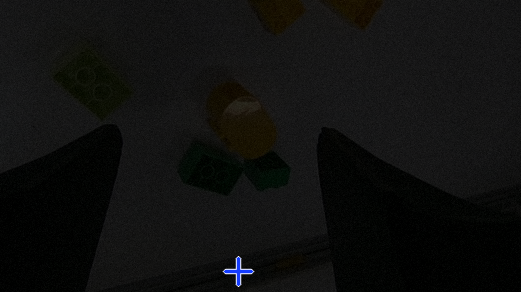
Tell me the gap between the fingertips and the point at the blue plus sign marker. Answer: 12.8 inches
